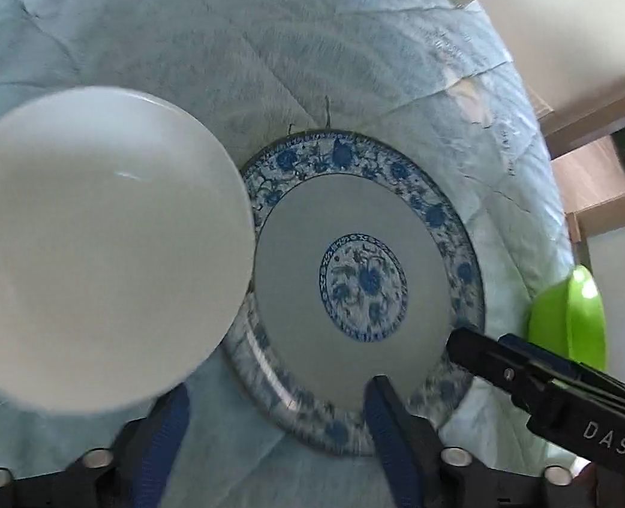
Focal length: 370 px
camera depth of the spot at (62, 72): 5.5 in
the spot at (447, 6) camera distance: 14.9 in
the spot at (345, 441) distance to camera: 6.7 in
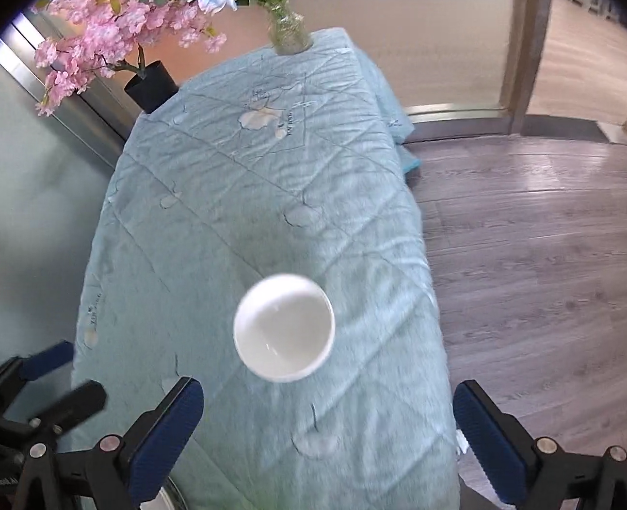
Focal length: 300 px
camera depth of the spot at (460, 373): 23.3 in
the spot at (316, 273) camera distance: 11.9 in
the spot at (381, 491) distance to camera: 7.8 in
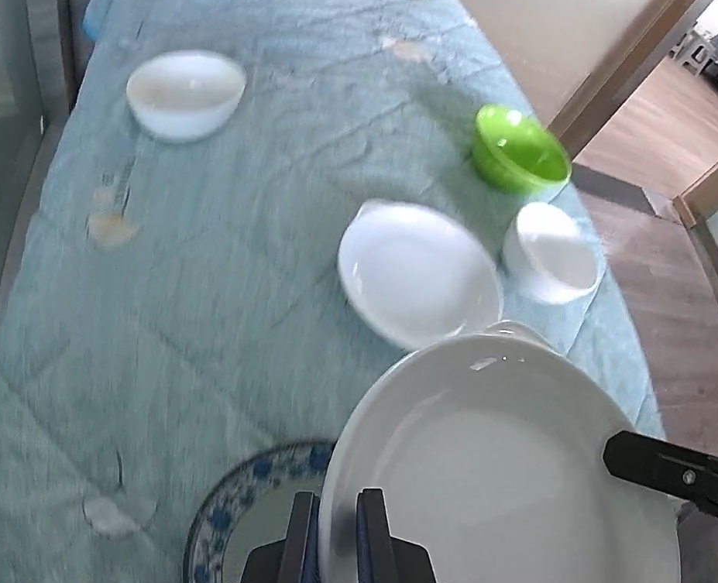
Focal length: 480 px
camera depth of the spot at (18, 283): 11.9 in
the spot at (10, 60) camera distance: 26.1 in
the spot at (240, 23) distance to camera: 21.6 in
